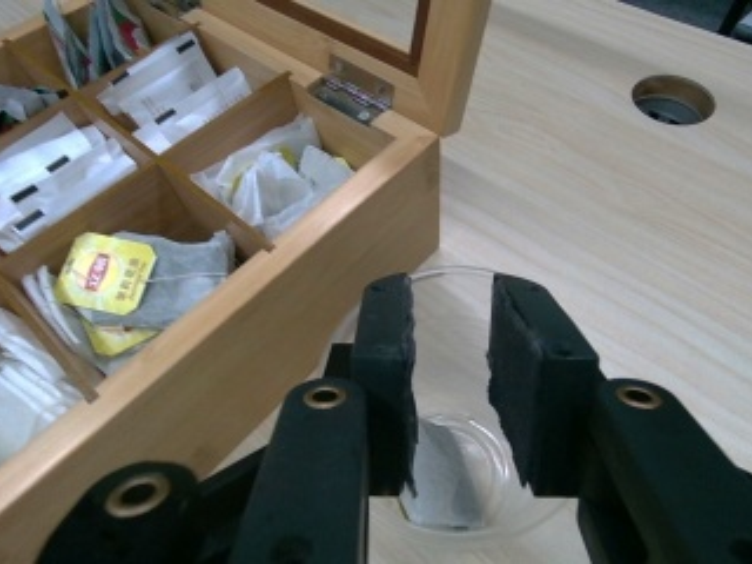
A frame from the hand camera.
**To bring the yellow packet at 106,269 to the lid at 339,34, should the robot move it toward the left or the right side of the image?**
right

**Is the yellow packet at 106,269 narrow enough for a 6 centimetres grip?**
Yes

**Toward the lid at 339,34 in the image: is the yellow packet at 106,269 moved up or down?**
up

